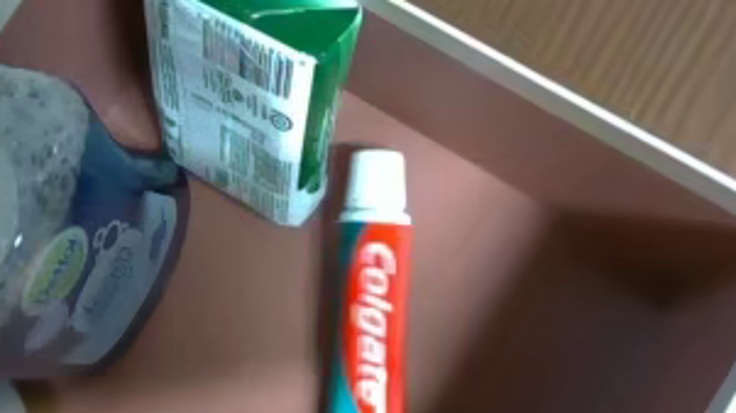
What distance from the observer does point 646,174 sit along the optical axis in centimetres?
18.4

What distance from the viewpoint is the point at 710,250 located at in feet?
0.665

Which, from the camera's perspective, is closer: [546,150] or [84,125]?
[84,125]

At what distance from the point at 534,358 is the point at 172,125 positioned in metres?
0.132

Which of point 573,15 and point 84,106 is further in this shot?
point 573,15

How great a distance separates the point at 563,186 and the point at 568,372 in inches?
2.37

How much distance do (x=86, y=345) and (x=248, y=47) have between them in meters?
0.100

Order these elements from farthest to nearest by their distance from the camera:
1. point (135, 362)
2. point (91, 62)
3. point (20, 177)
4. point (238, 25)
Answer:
point (135, 362)
point (91, 62)
point (238, 25)
point (20, 177)

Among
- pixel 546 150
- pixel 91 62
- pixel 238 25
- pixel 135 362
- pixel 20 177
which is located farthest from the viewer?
pixel 135 362

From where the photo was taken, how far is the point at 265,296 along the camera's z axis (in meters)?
0.260

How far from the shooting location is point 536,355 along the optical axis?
0.830 feet

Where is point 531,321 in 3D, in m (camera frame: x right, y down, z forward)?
(0.049, 0.035, 0.255)

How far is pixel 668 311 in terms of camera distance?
246mm

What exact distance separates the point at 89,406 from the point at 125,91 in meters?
0.107

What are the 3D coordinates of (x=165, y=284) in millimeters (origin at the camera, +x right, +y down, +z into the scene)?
(-67, 26, 257)

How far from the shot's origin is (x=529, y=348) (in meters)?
0.254

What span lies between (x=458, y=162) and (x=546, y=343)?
63 millimetres

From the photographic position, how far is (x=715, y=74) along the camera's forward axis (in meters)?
0.270

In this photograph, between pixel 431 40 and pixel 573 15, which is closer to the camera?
pixel 431 40

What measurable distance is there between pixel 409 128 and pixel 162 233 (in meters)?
0.089

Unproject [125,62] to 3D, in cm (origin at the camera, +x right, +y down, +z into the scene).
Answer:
(-8.1, -4.8, 25.5)

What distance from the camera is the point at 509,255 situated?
0.259 metres

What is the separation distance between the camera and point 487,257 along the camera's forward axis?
260mm
